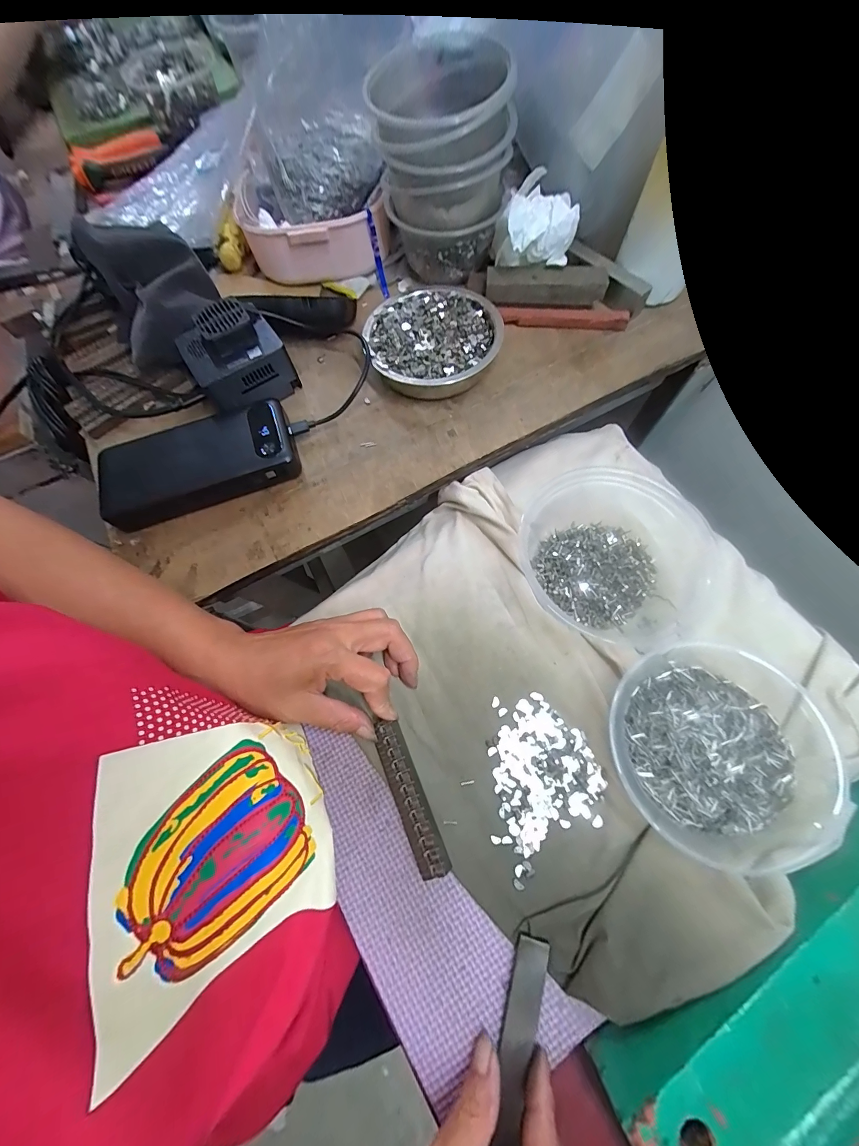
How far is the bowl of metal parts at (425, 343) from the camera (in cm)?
34.5
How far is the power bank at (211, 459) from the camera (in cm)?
31.6
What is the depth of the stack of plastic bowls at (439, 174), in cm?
33.0
